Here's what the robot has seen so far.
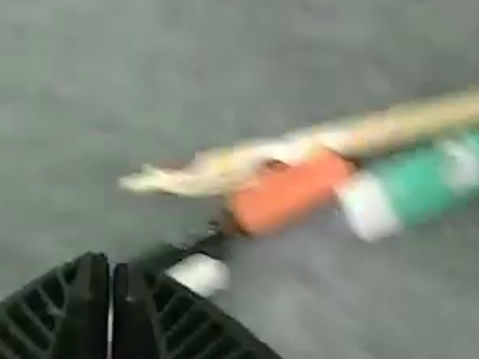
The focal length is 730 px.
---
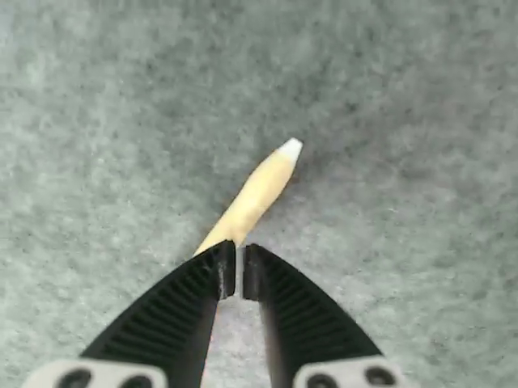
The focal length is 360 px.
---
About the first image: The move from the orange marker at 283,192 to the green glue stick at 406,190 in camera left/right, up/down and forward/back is 4 cm right, 0 cm up and 2 cm back.
